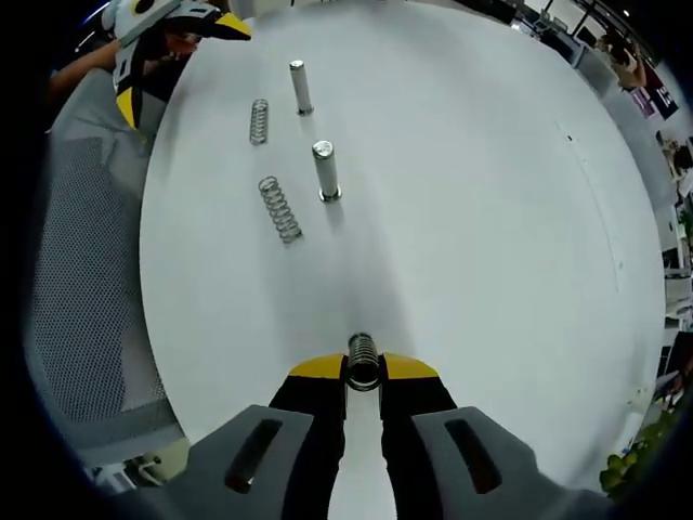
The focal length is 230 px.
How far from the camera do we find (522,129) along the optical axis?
0.189 metres

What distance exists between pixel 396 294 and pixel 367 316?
0.025m

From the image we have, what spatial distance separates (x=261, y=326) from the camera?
0.143 meters

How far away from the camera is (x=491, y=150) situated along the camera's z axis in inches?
7.00

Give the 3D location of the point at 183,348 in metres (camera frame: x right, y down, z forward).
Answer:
(-0.141, 0.076, 0.137)

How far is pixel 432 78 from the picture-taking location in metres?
0.198

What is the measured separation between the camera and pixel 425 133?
0.177 metres

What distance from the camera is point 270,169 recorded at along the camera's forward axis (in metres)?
0.167

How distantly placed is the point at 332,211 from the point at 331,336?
86 millimetres

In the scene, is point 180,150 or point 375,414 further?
point 180,150

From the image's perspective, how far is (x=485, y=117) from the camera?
188 millimetres

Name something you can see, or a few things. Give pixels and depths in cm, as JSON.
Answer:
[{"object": "spring", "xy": [363, 348], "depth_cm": 12.2}]

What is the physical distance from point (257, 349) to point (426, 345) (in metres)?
0.117

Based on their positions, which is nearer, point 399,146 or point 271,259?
point 271,259

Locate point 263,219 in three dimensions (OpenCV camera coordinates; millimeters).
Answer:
(-68, -27, 159)

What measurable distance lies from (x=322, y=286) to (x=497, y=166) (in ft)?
0.621

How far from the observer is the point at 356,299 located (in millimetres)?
149

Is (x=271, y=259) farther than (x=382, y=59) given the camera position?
No
